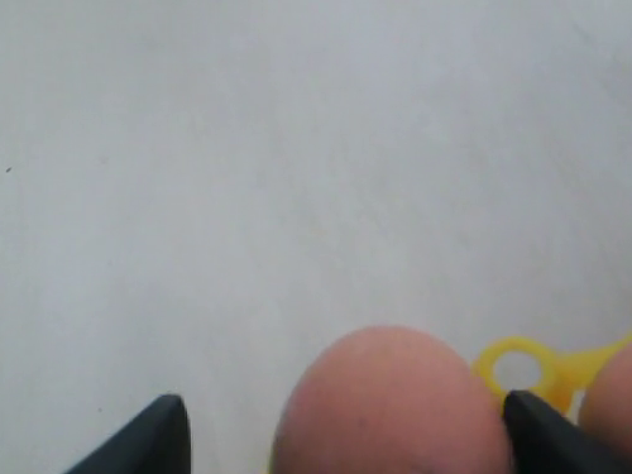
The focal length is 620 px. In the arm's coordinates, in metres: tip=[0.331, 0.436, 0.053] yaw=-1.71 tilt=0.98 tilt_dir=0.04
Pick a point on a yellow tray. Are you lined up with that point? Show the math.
Yellow tray: at (520, 367)
Spot straight below the gripper: (344, 435)
Gap right in the image ~ 0.037 m
Gap up in the image ~ 0.036 m
Image right, in the arm's axes = (cos(yaw), sin(yaw)) = (cos(-1.71), sin(-1.71)) = (-0.139, -0.990)
Image up, in the arm's axes = (-sin(yaw), cos(yaw)) = (0.990, -0.139)
Move = gap right * image right + gap up * image up = 0.037 * (-0.139, -0.990) + 0.036 * (0.990, -0.139) = (0.030, -0.042) m
New position = tip + move = (0.331, 0.436) + (0.030, -0.042) = (0.361, 0.394) m
Length of the move = sqrt(0.030**2 + (-0.042)**2) = 0.052 m
Lined up (within 0.02 m)? 0.052 >= 0.02, so no
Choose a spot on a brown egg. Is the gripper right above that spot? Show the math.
Brown egg: at (393, 467)
Spot straight below the gripper: (344, 435)
Gap right in the image ~ 0.013 m
Gap up in the image ~ -0.013 m
Image right, in the arm's axes = (cos(yaw), sin(yaw)) = (cos(-1.71), sin(-1.71)) = (-0.139, -0.990)
Image up, in the arm's axes = (-sin(yaw), cos(yaw)) = (0.990, -0.139)
Move = gap right * image right + gap up * image up = 0.013 * (-0.139, -0.990) + (-0.013) * (0.990, -0.139) = (-0.015, -0.011) m
New position = tip + move = (0.331, 0.436) + (-0.015, -0.011) = (0.316, 0.425) m
Length of the move = sqrt((-0.015)**2 + (-0.011)**2) = 0.019 m
Lined up (within 0.02 m)? 0.019 < 0.02, so yes
